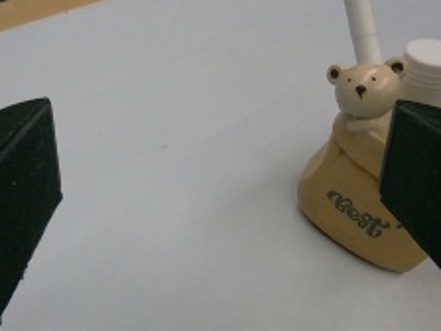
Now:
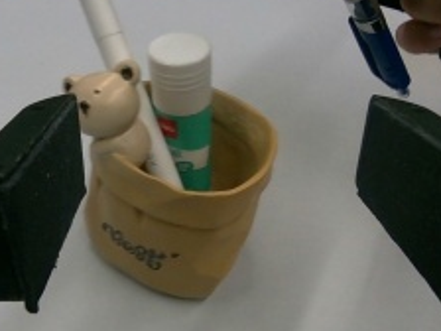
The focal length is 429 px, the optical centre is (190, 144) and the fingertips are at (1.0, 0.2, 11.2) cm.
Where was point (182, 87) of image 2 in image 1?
[432, 85]
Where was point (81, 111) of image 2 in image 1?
[356, 94]
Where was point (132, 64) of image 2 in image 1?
[402, 60]
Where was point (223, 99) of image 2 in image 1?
out of view
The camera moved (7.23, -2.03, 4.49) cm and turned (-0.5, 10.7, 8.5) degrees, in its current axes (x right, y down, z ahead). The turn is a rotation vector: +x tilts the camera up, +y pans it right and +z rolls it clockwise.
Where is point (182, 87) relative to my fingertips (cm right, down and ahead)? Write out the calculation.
Same point in image 1: (432, 85)
Lens distortion: small
With the camera's turn undone = (432, 85) rotated by (0.5, -10.7, -8.5) degrees = (326, 59)
Shift in x = 326 − 182 = 144 px
Pixels from centre = 326 − 190 = 136 px
Depth = (focal length × move right − pixels from centre × move ahead) ÷ shift = (429 × 7.23 − 136 × 4.49) ÷ 144 = (3101.67 − 610.64) ÷ 144 = 2491.03 ÷ 144 = 17.3 cm
Right of the camera = (x − centre x) × depth ÷ focal length = (182 − 190) × 17.3 ÷ 429 = -0.3 cm
Down from the camera = (y − centre y) × depth ÷ focal length = (87 − 144) × 17.3 ÷ 429 = -2.3 cm
Offset = (right, down, depth) − fingertips = (-0.3, -2.3, 17.3) − (1.0, 0.2, 11.2) = (-1.3, -2.5, 6.1) cm
Is that point where the fingertips would close? no
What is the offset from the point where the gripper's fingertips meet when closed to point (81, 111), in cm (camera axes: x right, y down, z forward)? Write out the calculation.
Same point in image 1: (356, 94)
Lens distortion: small
With the camera's turn undone = (356, 94) rotated by (0.5, -10.7, -8.5) degrees = (261, 76)
Shift in x = 261 − 81 = 180 px
Pixels from centre = 261 − 190 = 71 px
Depth = (focal length × move right − pixels from centre × move ahead) ÷ shift = (429 × 7.23 − 71 × 4.49) ÷ 180 = (3101.67 − 318.79) ÷ 180 = 2782.88 ÷ 180 = 15.5 cm
Right of the camera = (x − centre x) × depth ÷ focal length = (81 − 190) × 15.5 ÷ 429 = -3.9 cm
Down from the camera = (y − centre y) × depth ÷ focal length = (111 − 144) × 15.5 ÷ 429 = -1.2 cm
Offset = (right, down, depth) − fingertips = (-3.9, -1.2, 15.5) − (1.0, 0.2, 11.2) = (-4.9, -1.4, 4.3) cm
Is that point where the fingertips would close? no
